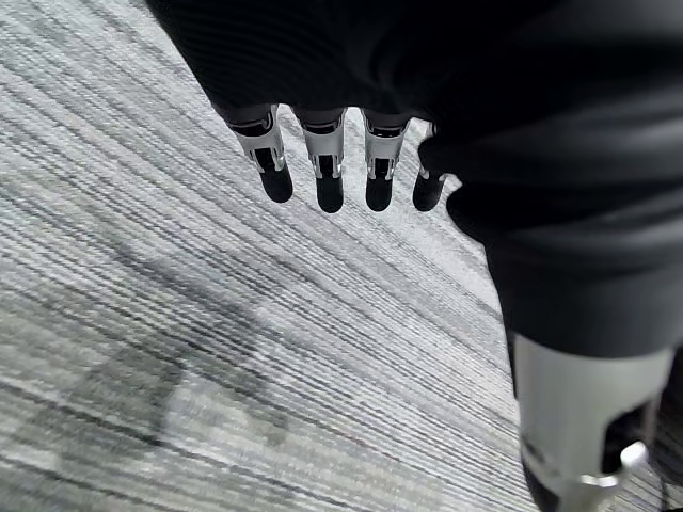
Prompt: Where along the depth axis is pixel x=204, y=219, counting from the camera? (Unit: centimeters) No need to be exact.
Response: It's roughly 24 centimeters from the lens.

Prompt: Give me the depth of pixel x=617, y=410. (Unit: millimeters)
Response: I'd say 65 millimeters.

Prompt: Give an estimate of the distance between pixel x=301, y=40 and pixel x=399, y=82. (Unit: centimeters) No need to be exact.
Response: About 2 centimeters apart.

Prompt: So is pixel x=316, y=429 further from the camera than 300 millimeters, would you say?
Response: Nope.

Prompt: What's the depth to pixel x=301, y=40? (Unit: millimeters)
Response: It's about 66 millimeters away.

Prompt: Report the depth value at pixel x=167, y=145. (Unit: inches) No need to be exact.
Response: About 10 inches.

